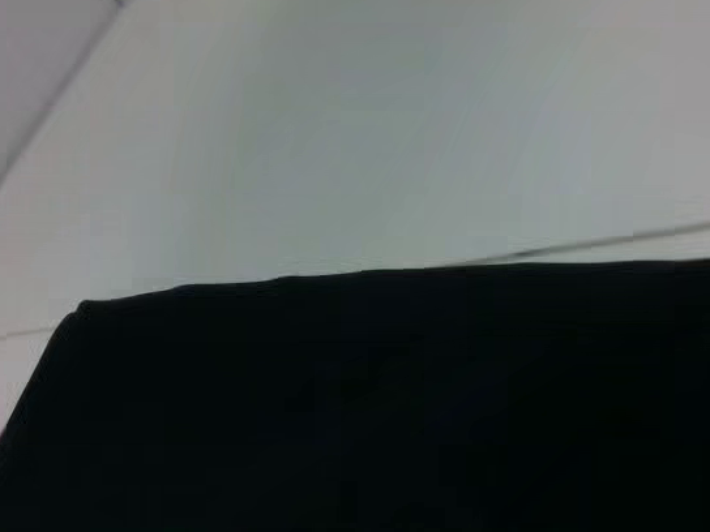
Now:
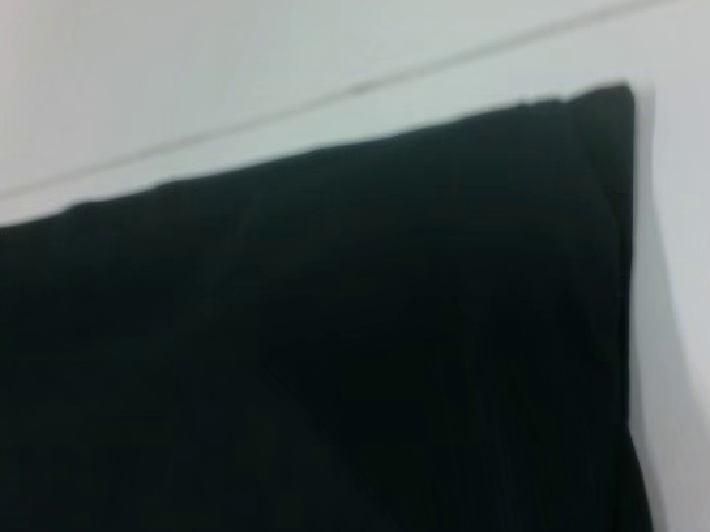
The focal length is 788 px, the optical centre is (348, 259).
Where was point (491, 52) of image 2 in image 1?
[666, 219]
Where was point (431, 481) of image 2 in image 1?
out of view
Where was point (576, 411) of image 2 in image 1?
out of view
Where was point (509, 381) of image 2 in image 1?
out of view
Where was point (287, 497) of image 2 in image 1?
out of view
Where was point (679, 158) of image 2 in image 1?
out of view
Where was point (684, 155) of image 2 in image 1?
out of view
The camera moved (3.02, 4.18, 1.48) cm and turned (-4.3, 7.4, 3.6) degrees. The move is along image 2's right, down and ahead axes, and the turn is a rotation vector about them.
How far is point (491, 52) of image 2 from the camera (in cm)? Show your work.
Match in image 1: (666, 219)
Lens distortion: small
Without the rotation = (666, 219) rotated by (4.3, -7.4, -3.6) degrees = (550, 146)
Parallax in y = 146 - 52 = 94 px
Pixels from centre = 146 - 259 = -113 px
Depth = (focal length · move down - pixels from centre · move ahead) / parallax = (788 · 4.18 - (-113) · 1.48) / 94 = (3293.84 - (-167.24)) / 94 = 3461.08 / 94 = 36.8 cm
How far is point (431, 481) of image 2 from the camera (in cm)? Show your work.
Match in image 1: out of view, so can't triangulate
Estimated depth ≈ 27.1 cm
